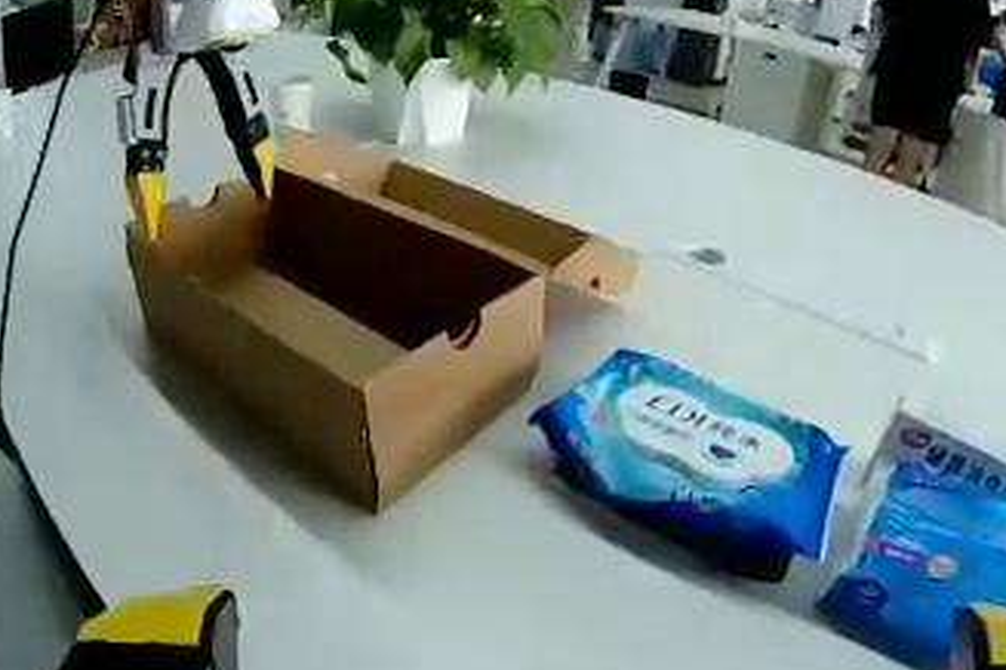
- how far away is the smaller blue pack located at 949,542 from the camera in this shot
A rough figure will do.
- 285 mm.
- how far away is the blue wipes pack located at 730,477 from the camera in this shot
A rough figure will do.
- 334 mm.
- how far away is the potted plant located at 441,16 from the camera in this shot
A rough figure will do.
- 747 mm.
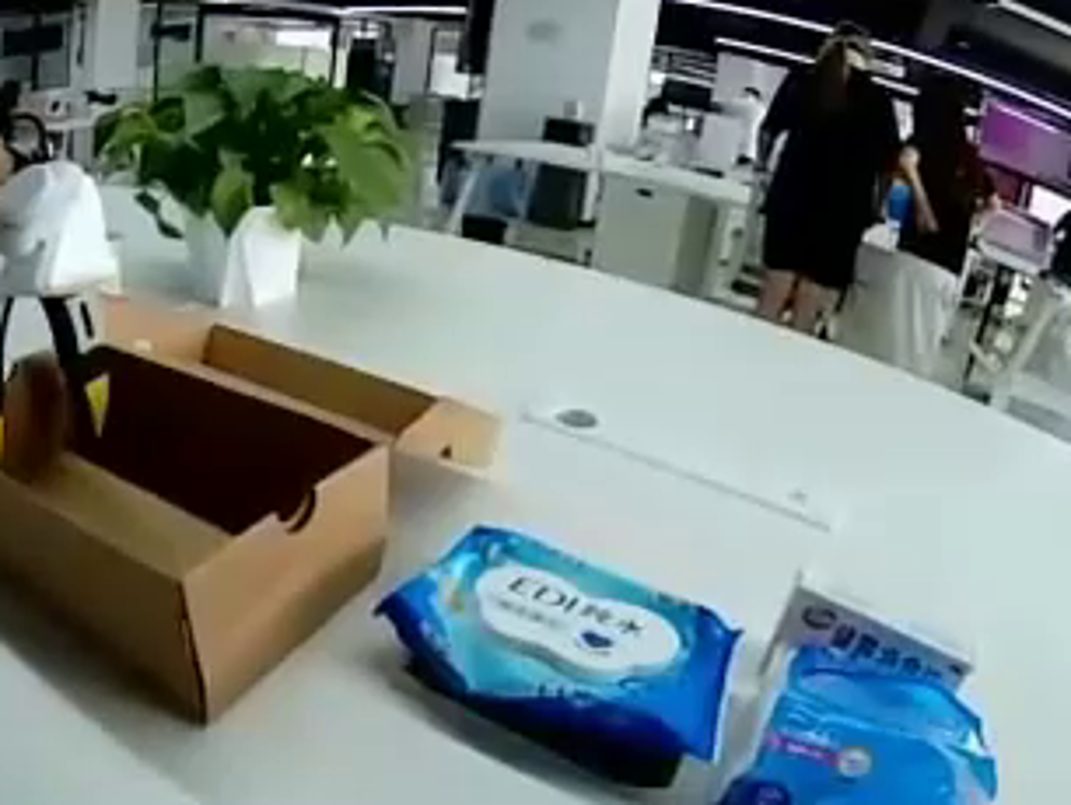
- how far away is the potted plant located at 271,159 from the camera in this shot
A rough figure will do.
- 737 mm.
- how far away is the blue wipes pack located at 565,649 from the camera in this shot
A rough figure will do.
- 345 mm.
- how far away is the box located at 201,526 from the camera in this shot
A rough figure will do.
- 465 mm.
